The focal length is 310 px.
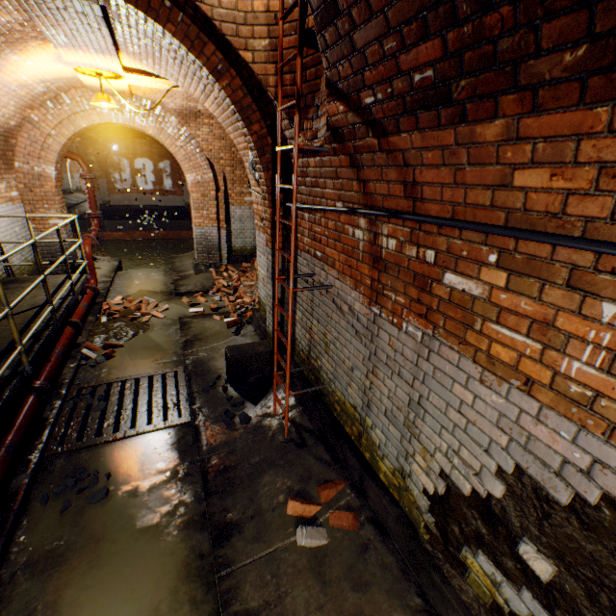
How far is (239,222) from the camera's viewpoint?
987cm

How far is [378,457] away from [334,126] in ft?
9.30

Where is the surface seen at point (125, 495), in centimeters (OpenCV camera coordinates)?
(-193, 198, 326)

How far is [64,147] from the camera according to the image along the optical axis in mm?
7555

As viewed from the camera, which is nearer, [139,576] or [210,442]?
[139,576]

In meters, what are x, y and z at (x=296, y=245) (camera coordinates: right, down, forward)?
(-0.14, -0.79, 3.92)

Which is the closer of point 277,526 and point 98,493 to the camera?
point 277,526

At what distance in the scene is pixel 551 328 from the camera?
1.35 metres

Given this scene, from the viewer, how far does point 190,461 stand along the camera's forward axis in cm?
369

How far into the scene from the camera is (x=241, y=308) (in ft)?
25.5

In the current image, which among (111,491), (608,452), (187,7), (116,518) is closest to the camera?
(608,452)

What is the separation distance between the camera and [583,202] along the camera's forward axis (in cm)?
114

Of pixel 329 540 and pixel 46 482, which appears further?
pixel 46 482

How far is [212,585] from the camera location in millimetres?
2588

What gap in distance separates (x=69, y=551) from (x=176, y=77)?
6160mm

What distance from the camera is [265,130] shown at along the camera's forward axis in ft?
11.9

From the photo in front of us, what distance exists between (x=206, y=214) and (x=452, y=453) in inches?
353

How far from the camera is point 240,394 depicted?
4.53m

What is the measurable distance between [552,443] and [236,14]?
3961 millimetres

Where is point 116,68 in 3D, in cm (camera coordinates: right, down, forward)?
(-325, -407, 524)

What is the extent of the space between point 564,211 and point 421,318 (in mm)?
1014

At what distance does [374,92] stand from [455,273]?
1177mm

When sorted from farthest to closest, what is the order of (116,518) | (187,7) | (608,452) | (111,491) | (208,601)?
1. (111,491)
2. (116,518)
3. (187,7)
4. (208,601)
5. (608,452)
